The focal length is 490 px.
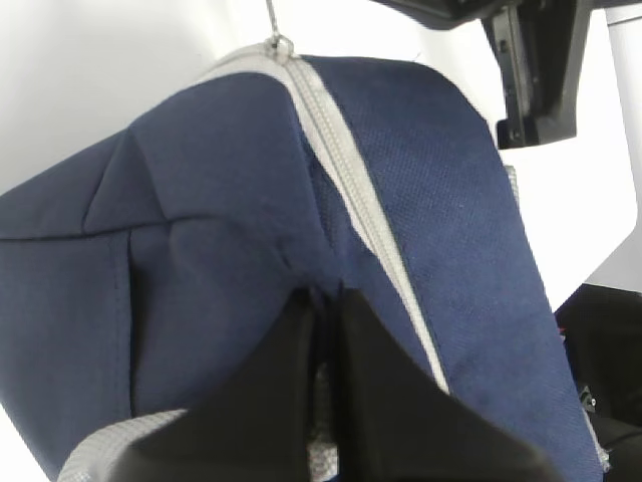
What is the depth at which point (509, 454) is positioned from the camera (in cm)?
5.7

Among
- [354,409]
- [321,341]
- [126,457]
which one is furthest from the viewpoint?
[321,341]

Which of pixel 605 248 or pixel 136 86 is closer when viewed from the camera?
pixel 136 86

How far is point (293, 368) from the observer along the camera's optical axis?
81mm

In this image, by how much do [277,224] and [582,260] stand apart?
57.6cm

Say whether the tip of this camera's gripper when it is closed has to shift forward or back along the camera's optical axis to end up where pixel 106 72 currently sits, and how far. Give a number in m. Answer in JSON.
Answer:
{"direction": "forward", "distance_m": 0.174}

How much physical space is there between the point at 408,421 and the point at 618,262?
2.689 feet

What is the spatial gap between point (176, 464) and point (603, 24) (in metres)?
0.706

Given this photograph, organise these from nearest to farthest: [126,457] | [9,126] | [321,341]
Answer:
[126,457] → [321,341] → [9,126]

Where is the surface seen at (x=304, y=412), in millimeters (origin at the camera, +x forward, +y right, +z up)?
(69, -2, -26)

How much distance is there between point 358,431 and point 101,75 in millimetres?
285

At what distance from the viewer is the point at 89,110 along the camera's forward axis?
0.289 metres

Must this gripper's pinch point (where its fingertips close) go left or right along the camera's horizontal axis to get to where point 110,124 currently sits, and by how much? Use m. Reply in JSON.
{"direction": "left", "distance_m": 0.128}

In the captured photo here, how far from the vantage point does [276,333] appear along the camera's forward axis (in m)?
0.093

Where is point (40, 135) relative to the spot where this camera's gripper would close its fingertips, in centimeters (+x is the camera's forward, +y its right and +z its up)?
(15.6, -15.8, 8.5)

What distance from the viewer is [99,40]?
0.292m

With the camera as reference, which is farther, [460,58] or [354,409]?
[460,58]

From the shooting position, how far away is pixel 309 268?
114 mm

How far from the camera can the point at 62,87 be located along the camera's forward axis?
0.281 meters

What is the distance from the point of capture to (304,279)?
11.5cm

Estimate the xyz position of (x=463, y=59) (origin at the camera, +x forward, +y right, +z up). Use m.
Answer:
(0.472, 0.136, 0.156)

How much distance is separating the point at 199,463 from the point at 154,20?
0.312 meters

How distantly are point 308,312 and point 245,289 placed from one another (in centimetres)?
2.4

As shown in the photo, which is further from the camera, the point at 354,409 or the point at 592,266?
the point at 592,266

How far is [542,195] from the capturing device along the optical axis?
0.543 metres

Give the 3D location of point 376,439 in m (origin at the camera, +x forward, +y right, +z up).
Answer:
(0.060, 0.007, -0.026)

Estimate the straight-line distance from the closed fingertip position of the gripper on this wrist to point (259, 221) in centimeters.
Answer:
4.0
